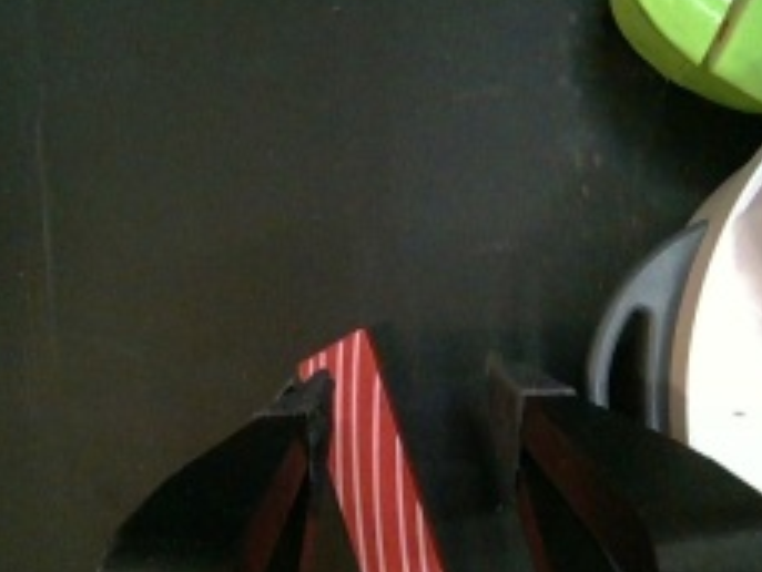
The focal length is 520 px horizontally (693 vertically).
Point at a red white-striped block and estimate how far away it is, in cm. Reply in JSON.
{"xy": [374, 483], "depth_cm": 17.2}
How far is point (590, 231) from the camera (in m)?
0.181
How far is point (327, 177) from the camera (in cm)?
19.6
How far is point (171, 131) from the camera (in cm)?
20.6
